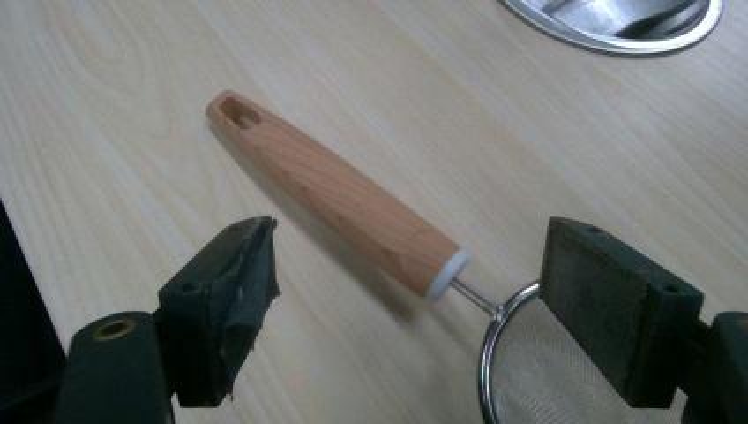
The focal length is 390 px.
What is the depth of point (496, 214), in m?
0.158
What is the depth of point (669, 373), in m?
0.067
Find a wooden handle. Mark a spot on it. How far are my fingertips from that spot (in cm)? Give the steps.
Where the fingertips would meet: at (403, 234), depth ≈ 11.2 cm
Wooden handle: at (401, 242), depth ≈ 12.4 cm
Forward = object depth − fingertip depth = 12.4 − 11.2 = 1.2 cm
Right of the fingertips ≈ 0.0 cm
Down from the fingertips ≈ 0.4 cm
Distance = √(forward² + right² + down²) = √(1.2² + 0.0² + 0.4²) = 1.3 cm
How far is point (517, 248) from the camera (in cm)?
15.2
